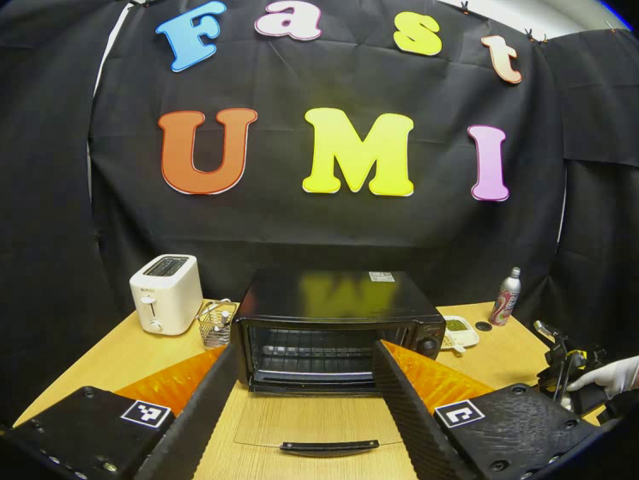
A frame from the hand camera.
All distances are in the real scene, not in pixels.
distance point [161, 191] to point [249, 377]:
61.7 cm
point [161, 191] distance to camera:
68.9 cm
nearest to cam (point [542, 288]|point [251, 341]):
point [251, 341]
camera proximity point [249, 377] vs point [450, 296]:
point [249, 377]
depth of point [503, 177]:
73.0 cm
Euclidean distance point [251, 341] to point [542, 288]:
105.5 cm
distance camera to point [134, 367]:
38.7 cm
